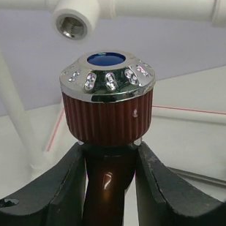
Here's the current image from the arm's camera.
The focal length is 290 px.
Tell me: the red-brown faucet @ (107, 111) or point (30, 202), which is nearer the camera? point (30, 202)
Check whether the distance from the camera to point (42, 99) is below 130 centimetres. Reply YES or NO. YES
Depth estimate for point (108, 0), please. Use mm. 252
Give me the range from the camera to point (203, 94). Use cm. 69.5
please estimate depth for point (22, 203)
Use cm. 7.2
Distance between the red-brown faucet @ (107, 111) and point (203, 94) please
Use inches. 24.7
